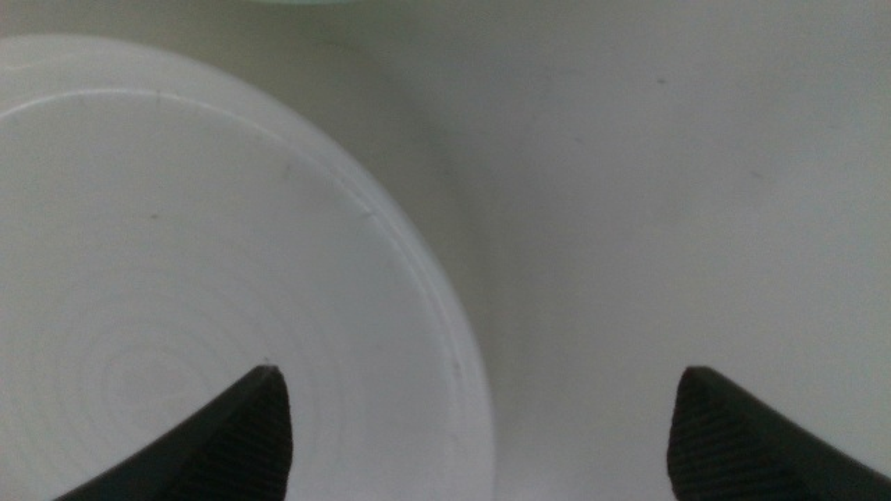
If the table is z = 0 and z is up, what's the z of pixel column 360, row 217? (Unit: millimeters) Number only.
0
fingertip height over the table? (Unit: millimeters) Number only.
50
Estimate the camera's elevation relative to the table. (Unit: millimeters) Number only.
155
